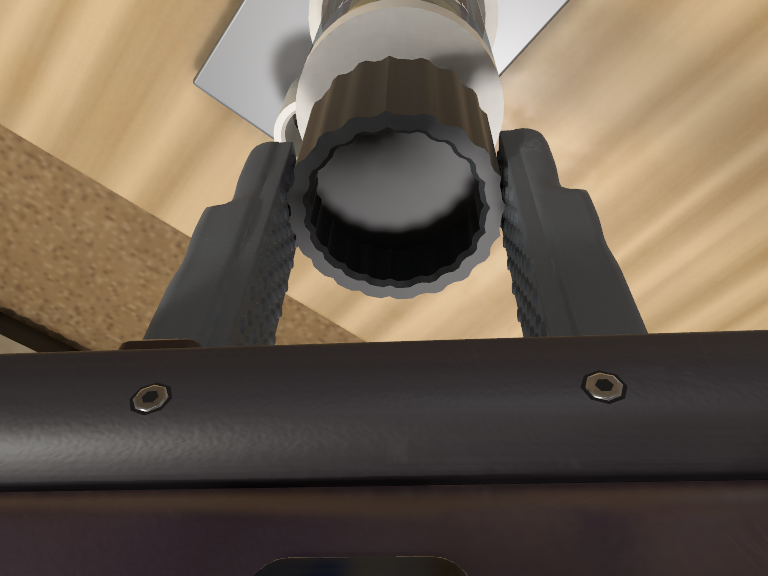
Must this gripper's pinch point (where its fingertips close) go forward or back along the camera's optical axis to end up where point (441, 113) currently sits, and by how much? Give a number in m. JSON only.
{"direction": "back", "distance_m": 0.026}

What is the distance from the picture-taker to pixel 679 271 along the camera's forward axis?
377 millimetres

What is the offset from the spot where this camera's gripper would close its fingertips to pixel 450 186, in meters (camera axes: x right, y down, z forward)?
(0.012, 0.004, -0.006)

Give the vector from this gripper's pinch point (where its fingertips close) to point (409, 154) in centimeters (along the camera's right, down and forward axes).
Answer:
(0.2, -0.2, -1.1)

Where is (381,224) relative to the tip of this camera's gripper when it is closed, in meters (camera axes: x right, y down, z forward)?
(-0.004, 0.013, 0.001)

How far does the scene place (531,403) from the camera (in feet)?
0.230

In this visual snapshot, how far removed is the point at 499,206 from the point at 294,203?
45 millimetres

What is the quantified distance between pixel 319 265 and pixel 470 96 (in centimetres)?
5.3

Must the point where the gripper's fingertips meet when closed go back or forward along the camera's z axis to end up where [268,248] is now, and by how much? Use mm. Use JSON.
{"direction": "back", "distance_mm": 33}

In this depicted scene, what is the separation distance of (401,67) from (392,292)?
52mm

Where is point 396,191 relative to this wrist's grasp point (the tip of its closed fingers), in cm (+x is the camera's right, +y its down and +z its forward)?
(0.0, 0.5, -0.5)

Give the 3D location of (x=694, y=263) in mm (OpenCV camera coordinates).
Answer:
(176, -14, 373)

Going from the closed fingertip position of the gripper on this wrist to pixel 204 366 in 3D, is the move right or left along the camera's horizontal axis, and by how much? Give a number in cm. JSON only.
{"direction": "left", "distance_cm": 2.5}

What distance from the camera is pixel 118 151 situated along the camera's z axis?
13.47 inches

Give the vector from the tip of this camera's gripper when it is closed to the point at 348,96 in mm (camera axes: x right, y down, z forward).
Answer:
(-11, -14, -17)

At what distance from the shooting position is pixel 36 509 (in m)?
0.063

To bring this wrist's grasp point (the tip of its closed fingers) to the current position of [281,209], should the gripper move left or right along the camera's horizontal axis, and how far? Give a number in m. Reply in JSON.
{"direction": "left", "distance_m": 0.025}

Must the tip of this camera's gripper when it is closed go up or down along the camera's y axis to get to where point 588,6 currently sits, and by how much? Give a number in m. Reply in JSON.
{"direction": "up", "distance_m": 0.096}

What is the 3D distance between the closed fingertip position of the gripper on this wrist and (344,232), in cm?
2.0

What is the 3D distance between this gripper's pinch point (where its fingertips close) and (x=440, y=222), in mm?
16
